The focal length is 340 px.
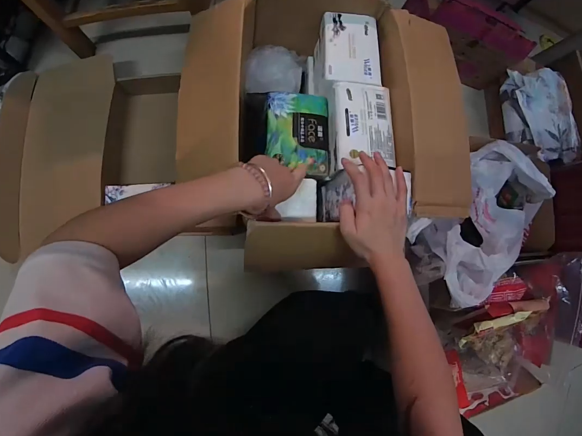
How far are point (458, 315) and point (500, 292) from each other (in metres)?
0.092

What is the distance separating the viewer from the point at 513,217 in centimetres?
54.7

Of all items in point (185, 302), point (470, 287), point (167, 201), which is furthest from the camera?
point (185, 302)

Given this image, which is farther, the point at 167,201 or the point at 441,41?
the point at 441,41

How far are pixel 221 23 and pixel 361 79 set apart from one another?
0.743ft

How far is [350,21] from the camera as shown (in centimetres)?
48.0

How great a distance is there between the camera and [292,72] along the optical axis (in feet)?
1.898

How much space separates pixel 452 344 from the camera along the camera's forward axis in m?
0.559

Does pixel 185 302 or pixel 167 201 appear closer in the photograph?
pixel 167 201

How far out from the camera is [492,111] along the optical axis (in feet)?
2.351

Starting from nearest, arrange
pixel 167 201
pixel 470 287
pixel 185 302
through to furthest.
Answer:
pixel 167 201 < pixel 470 287 < pixel 185 302

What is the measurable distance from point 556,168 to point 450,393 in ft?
1.790

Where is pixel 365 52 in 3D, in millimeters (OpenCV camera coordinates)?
(116, -266, 478)

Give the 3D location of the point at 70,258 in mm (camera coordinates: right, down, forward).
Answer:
(-167, 29, 212)

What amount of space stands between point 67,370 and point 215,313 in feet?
1.683

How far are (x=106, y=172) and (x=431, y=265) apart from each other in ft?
1.986

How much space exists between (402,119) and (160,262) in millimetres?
522

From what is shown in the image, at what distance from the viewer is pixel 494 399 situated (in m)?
0.458

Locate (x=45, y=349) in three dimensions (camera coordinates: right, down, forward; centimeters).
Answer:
(-14.2, 7.2, 14.2)

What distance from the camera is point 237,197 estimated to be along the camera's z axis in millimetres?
339

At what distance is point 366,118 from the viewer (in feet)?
1.534

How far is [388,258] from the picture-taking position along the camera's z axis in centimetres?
38.9
